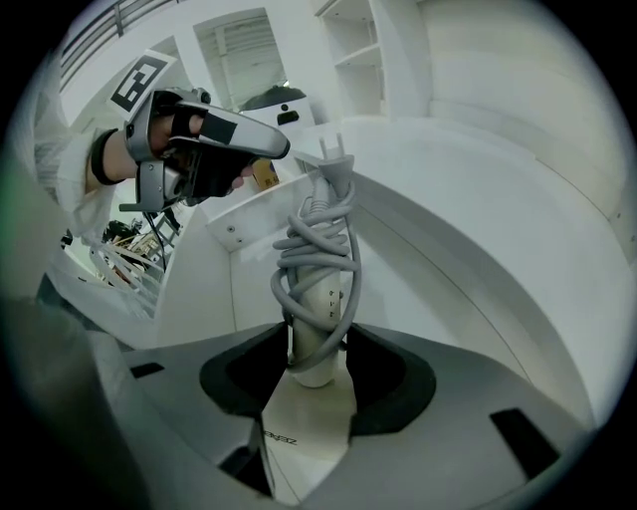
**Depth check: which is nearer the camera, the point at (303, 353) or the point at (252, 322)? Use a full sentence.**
Weighing the point at (303, 353) against the point at (252, 322) for camera distance, the nearer is the point at (303, 353).

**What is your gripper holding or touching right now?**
Your gripper is holding a pale object with a grey power cord wound around it and a plug at the top.

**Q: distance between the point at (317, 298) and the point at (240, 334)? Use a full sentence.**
Measured in 3D, the distance from the point at (317, 298) to the point at (240, 334) is 1.9 inches.

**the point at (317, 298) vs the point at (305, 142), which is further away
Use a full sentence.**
Checking the point at (317, 298) against the point at (305, 142), the farther from the camera turns out to be the point at (305, 142).

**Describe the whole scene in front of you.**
Your gripper jaws are at the bottom of a wide, round fisheye view, with a pale object wrapped in a grey cord between them. Around it are white surfaces and shelves. At the upper left, a person's hand holds a grey and black device near a black-and-white square marker.

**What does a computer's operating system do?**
It manages the computer's hardware and lets other programs run.

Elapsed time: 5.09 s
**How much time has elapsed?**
5.09 s

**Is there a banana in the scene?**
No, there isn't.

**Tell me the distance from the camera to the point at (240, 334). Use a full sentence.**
In this image, the depth of the point at (240, 334) is roughly 2.7 inches.

